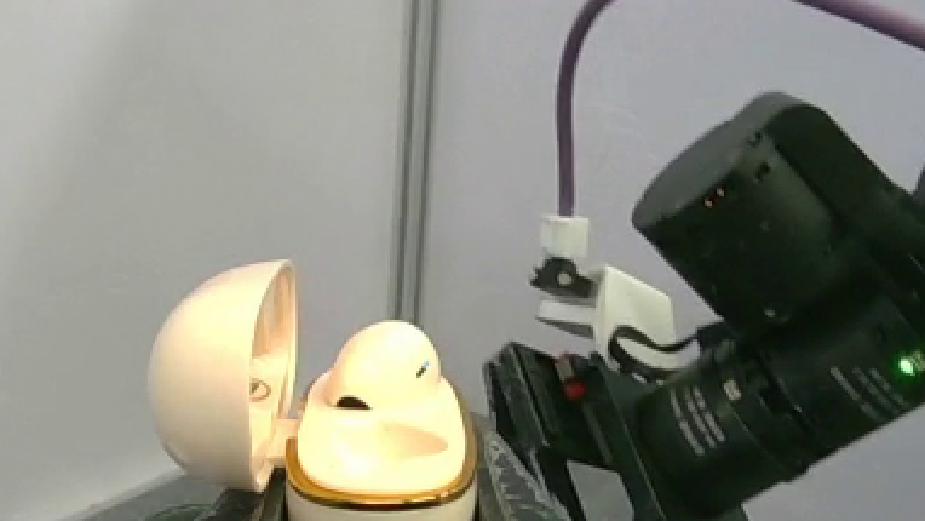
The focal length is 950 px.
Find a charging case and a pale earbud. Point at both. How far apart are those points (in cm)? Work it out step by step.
Charging case: pixel (376, 478), depth ≈ 10.6 cm
Pale earbud: pixel (388, 364), depth ≈ 12.8 cm
Difference in the image plane ≈ 1.2 cm
Depth difference = 12.8 - 10.6 = 2.2 cm
Distance = √(difference in the image plane² + depth difference²) = √(1.2² + 2.2²) = 2.5 cm
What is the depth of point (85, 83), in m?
0.717
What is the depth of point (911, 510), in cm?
77.3
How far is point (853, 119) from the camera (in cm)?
73.5
